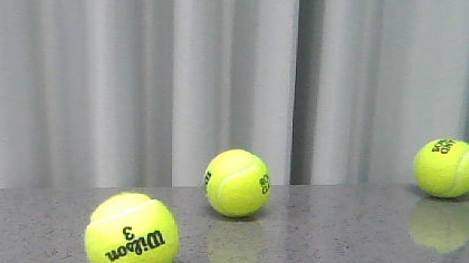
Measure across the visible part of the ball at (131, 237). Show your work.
Physical span ≈ 6.7 cm
Edges: (87, 254), (175, 222)
Span in the image = √((175 - 87)² + (254 - 222)²) = 94 px
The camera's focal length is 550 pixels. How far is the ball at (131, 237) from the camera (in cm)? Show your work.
Depth = focal length · physical span / span in the image = 550 · 6.7 / 94 = 39.2 cm
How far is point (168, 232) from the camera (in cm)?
38.7
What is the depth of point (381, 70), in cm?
67.8
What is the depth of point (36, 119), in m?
0.682
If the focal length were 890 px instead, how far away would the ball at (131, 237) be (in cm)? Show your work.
Depth = focal length · physical span / span in the image = 890 · 6.7 / 94 = 63.4 cm
